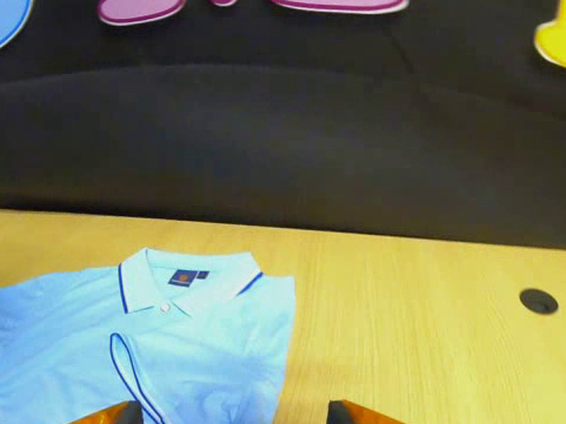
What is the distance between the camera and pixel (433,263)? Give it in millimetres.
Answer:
I'd say 449 millimetres.
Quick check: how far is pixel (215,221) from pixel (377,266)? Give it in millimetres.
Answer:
Best guess: 243 millimetres.
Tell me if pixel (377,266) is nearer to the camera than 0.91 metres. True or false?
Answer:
True.
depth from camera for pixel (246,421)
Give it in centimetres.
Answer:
About 21.6 centimetres.
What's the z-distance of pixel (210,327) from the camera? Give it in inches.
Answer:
I'd estimate 13.0 inches.
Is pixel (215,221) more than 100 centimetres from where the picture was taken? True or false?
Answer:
False.
